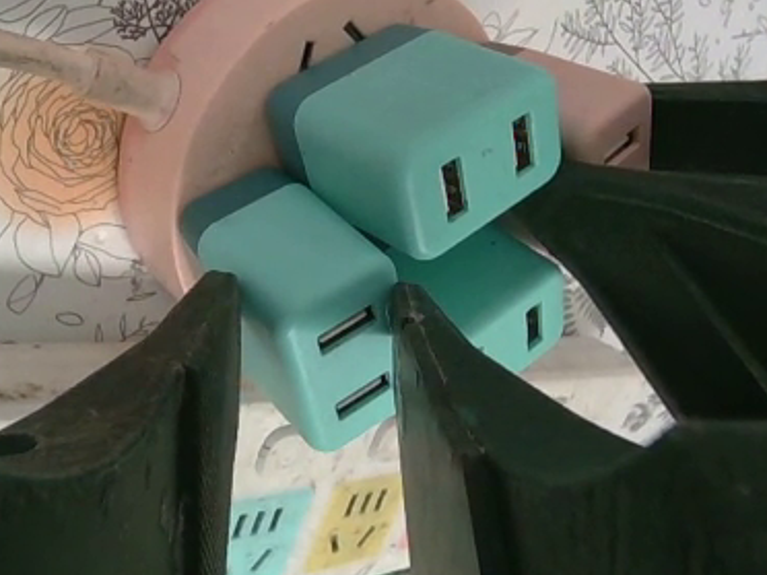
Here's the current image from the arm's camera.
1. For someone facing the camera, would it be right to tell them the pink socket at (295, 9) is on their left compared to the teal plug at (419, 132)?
No
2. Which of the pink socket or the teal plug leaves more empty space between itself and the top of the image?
The teal plug
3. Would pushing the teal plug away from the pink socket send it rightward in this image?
Yes
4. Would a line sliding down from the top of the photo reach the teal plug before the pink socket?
No
